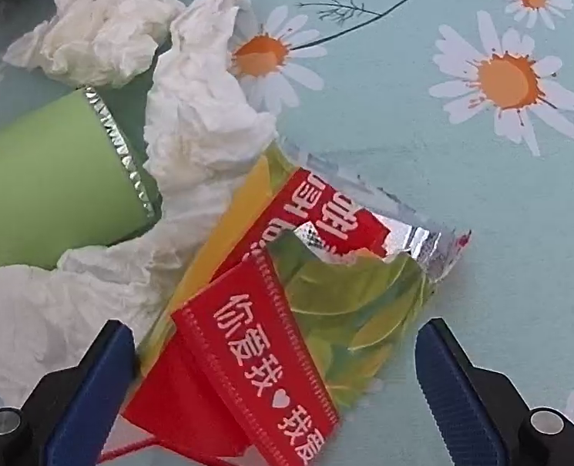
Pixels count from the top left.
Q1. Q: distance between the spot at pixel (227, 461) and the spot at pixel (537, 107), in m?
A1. 0.176 m

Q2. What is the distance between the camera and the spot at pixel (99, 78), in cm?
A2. 17.1 cm

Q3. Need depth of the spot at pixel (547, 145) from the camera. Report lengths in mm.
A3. 160 mm

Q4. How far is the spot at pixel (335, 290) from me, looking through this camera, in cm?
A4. 12.8 cm

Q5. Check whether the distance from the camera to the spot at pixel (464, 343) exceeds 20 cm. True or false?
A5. False

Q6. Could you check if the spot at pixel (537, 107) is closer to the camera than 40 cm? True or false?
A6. True

